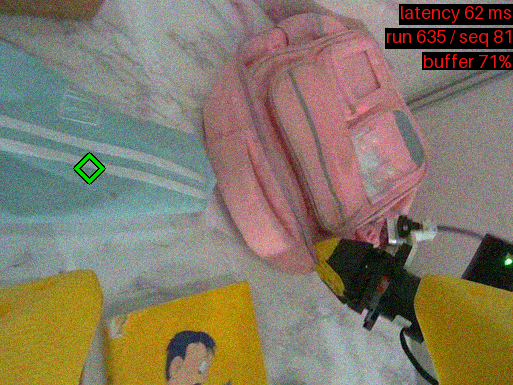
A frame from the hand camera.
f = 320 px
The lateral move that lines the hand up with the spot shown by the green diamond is 107mm left.
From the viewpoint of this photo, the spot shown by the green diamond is 196mm away.
